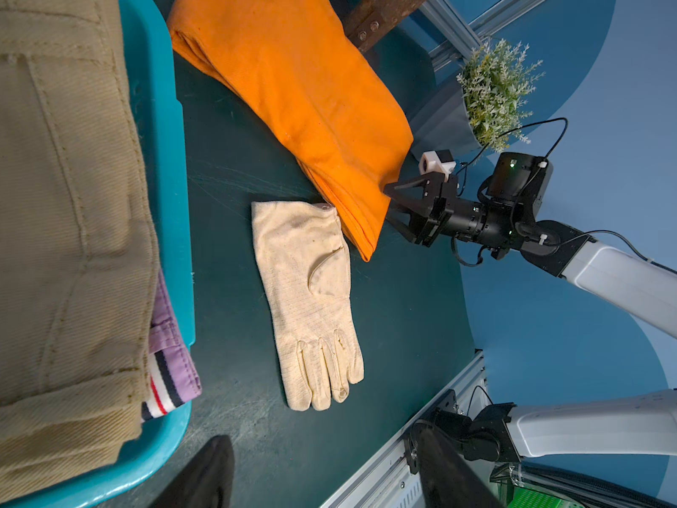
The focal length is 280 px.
* **farther of the spot at (606, 331) and the spot at (392, 361):** the spot at (606, 331)
* **Euclidean distance the spot at (506, 188) to the spot at (392, 361):** 0.300 metres
* **the spot at (49, 287) or the spot at (570, 262) nearer camera:** the spot at (49, 287)
* **measured depth of the spot at (389, 106):** 0.456 metres
